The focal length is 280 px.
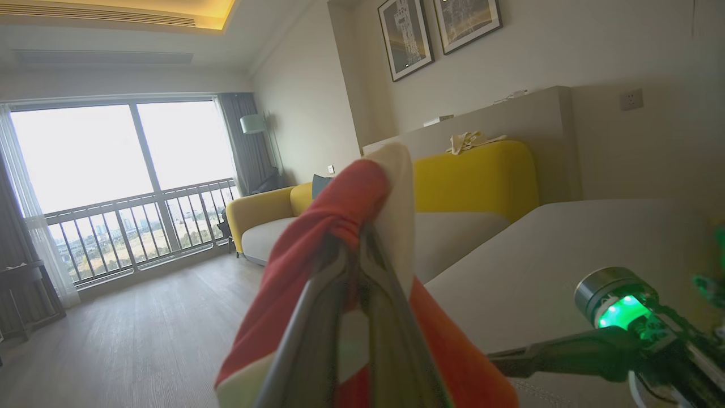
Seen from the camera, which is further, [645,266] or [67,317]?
[67,317]

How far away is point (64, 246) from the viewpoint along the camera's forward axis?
2.349m

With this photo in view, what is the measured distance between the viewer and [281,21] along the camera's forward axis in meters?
2.528

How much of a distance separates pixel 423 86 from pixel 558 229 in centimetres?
146.3

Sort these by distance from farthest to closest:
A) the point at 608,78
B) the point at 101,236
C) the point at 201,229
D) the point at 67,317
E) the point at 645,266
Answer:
1. the point at 201,229
2. the point at 101,236
3. the point at 67,317
4. the point at 608,78
5. the point at 645,266

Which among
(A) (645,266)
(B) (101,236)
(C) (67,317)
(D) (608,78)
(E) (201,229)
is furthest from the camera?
(E) (201,229)

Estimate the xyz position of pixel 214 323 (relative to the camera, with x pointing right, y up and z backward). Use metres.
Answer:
(-0.791, -0.695, -1.495)

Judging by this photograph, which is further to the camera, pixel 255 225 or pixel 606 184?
pixel 255 225

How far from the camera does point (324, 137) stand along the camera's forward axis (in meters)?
2.559

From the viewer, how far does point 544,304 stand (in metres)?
0.507

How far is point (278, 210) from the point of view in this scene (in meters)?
2.648

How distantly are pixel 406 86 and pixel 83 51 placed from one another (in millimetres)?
2732

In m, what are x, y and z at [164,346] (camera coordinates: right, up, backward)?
(-0.973, -0.753, -1.348)

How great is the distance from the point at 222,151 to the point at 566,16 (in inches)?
129.39

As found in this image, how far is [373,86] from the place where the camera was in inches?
91.81

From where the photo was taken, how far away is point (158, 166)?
285.6cm

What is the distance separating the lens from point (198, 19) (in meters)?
2.321

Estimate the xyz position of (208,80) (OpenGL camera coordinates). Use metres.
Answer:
(-1.658, 1.266, -3.020)

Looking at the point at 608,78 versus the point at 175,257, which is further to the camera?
the point at 175,257

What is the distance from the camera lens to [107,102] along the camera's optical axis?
2604 millimetres

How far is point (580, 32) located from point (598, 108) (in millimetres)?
378

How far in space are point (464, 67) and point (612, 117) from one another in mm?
844

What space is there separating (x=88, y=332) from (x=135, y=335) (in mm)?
485
